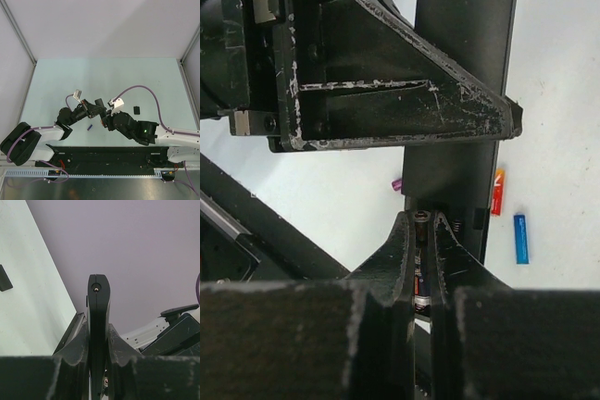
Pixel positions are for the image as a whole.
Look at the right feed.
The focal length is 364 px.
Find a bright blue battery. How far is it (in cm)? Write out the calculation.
Location: (521, 238)
Endpoints: (519, 214), (522, 264)
Span in the image = √((522 - 519)² + (264 - 214)²) = 50 px
Physical span ≈ 4.3 cm
Depth = focal length · physical span / span in the image = 364 · 4.3 / 50 = 31.3 cm
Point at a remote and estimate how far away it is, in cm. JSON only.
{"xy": [466, 6], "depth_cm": 14.0}
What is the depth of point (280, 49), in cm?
14.2
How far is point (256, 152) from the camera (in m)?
0.420
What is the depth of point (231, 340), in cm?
3.1
